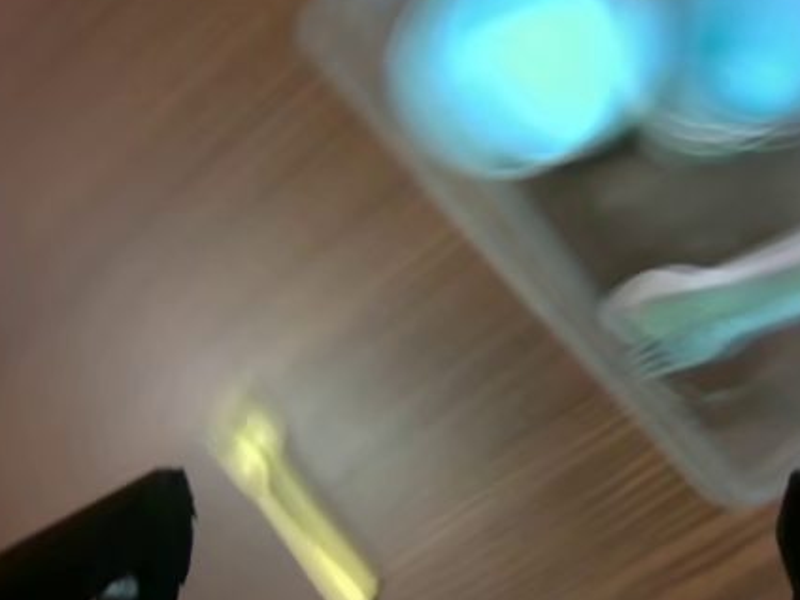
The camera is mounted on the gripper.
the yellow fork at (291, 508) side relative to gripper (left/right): left
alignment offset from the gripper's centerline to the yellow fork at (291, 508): left by 128 millimeters, down by 232 millimeters
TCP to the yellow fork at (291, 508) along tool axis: 218 millimeters
